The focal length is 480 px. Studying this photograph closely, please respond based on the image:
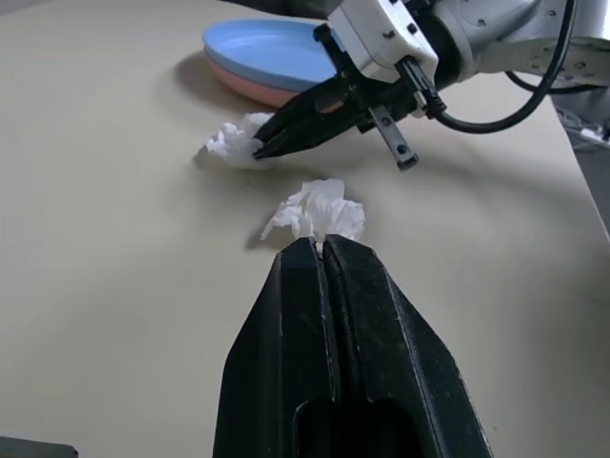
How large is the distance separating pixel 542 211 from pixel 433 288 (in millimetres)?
130

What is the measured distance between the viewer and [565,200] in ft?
1.147

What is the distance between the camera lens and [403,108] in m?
0.287

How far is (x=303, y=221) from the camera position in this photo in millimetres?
264

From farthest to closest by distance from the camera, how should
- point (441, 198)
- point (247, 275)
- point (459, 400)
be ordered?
point (441, 198), point (247, 275), point (459, 400)

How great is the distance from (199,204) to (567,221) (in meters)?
0.244

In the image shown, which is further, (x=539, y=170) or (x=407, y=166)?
(x=539, y=170)

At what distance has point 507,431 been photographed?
196 millimetres

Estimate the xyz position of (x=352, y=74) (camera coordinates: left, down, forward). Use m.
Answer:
(-0.027, -0.088, 0.269)

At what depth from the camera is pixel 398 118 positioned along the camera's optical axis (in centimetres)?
29.4

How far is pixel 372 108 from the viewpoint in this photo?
28.0 cm

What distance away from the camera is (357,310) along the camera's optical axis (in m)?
0.070

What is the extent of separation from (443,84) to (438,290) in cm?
13.5

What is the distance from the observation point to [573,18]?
273 mm

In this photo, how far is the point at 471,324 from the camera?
0.788 feet

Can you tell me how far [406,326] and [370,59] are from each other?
216mm

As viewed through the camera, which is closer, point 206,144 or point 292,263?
point 292,263

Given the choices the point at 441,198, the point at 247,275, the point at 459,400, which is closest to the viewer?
the point at 459,400

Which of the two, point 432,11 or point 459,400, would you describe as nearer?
point 459,400

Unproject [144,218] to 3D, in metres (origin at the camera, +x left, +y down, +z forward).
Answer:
(0.091, -0.006, 0.266)

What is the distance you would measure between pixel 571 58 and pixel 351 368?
0.304 meters

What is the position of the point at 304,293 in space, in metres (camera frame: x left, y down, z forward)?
(0.000, 0.010, 0.073)
